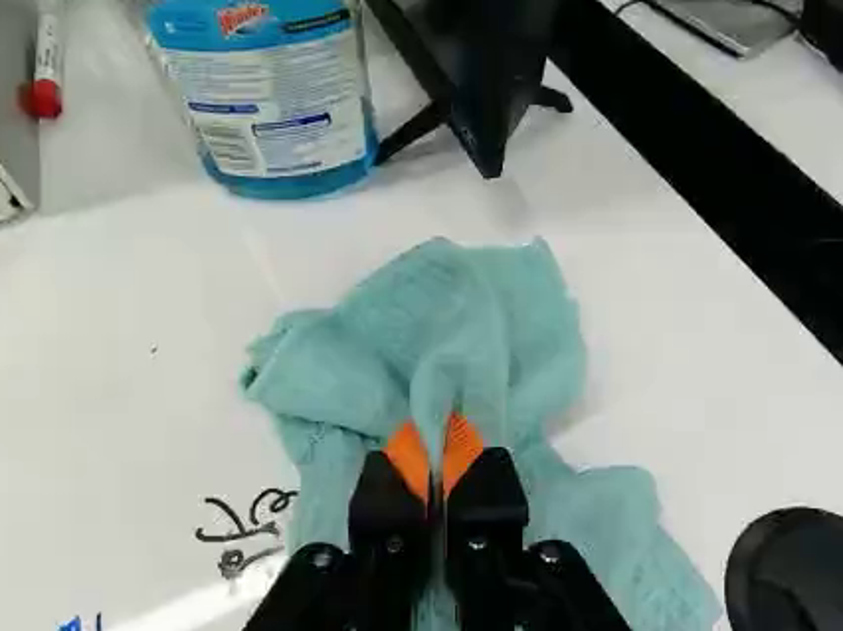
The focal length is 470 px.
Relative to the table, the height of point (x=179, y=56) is 3.7 inches.
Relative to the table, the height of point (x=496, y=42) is 4.2 inches.
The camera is 8.9 inches above the table.
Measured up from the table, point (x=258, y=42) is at 3.9 inches.
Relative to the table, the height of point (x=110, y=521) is 0.0 inches.
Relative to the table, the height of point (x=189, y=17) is 4.3 inches.
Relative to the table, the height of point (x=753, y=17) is 0.7 inches.
